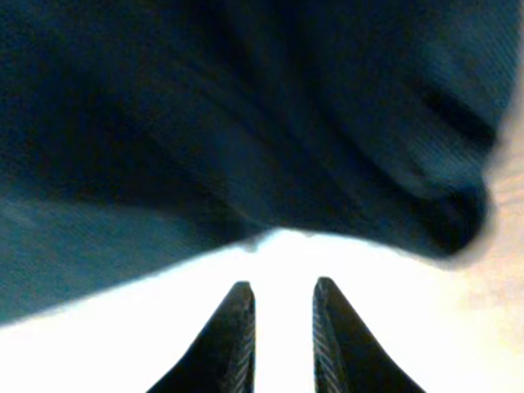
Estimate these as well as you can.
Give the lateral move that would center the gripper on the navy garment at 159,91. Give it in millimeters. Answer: Best guess: 24mm left.
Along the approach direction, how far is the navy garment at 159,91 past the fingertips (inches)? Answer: Around 0.4in to go.
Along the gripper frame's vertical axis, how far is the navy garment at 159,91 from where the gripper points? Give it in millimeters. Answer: It's 48mm up in the gripper's frame.
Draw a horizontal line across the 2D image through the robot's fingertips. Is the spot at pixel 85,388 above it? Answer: No.
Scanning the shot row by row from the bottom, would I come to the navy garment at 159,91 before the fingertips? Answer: No.
